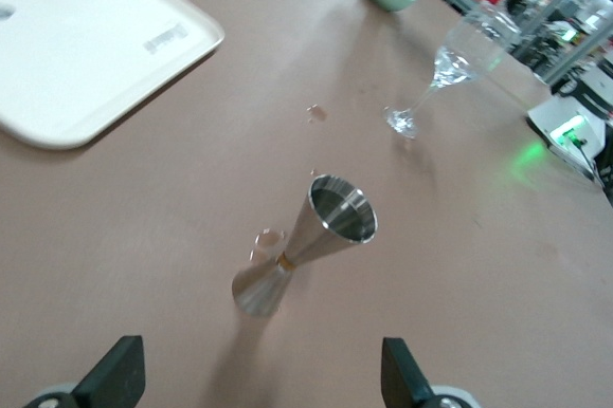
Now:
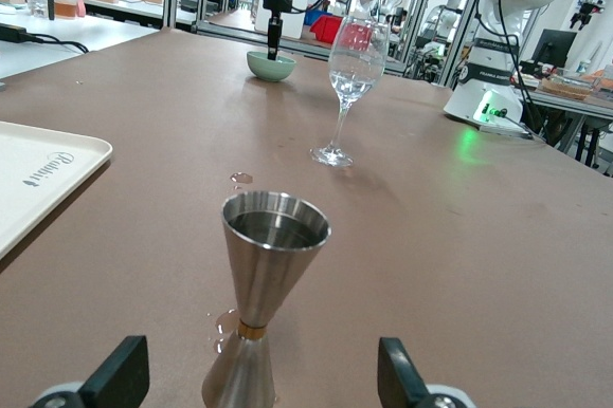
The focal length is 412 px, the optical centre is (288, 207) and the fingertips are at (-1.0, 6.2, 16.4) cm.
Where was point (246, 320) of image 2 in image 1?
[287, 256]
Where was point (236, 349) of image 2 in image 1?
[270, 269]
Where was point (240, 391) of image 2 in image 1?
[259, 295]
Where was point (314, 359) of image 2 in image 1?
[314, 294]
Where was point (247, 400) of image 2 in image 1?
[261, 303]
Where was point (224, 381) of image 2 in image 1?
[251, 284]
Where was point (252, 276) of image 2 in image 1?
[310, 239]
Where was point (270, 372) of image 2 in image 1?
[284, 292]
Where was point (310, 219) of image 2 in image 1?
[367, 219]
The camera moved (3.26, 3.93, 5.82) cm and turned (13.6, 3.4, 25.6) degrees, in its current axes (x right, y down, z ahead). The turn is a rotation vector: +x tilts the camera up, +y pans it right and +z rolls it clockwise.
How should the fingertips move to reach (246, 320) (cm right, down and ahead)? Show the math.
Same point in image 1: (287, 256)
Lens distortion: small
With the camera's turn undone = (287, 256) rotated by (-13.6, -3.4, -25.6) degrees = (307, 358)
Shift in x = 307 - 246 = 61 px
Pixels from centre = 307 - 288 = 19 px
Depth = (focal length * move right - pixels from centre * move ahead) / shift = (412 * 3.26 - 19 * 5.82) / 61 = (1343.12 - 110.58) / 61 = 1232.54 / 61 = 20.2 cm
Right of the camera = (x - centre x) * depth / focal length = (246 - 288) * 20.2 / 412 = -2.1 cm
Down from the camera = (y - centre y) * depth / focal length = (320 - 207) * 20.2 / 412 = 5.5 cm
From the fingertips = (right, down, depth) - fingertips = (-2.1, 5.5, 20.2) - (-1.0, 6.2, 16.4) = (-1.1, -0.7, 3.8) cm
Between the fingers? no
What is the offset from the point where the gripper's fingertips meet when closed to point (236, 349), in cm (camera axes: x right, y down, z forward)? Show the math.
Same point in image 1: (270, 269)
Lens distortion: small
With the camera's turn undone = (270, 269) rotated by (-13.6, -3.4, -25.6) degrees = (297, 379)
Shift in x = 297 - 236 = 61 px
Pixels from centre = 297 - 288 = 9 px
Depth = (focal length * move right - pixels from centre * move ahead) / shift = (412 * 3.26 - 9 * 5.82) / 61 = (1343.12 - 52.38) / 61 = 1290.74 / 61 = 21.2 cm
Right of the camera = (x - centre x) * depth / focal length = (236 - 288) * 21.2 / 412 = -2.7 cm
Down from the camera = (y - centre y) * depth / focal length = (349 - 207) * 21.2 / 412 = 7.3 cm
From the fingertips = (right, down, depth) - fingertips = (-2.7, 7.3, 21.2) - (-1.0, 6.2, 16.4) = (-1.7, 1.1, 4.8) cm
Between the fingers? no
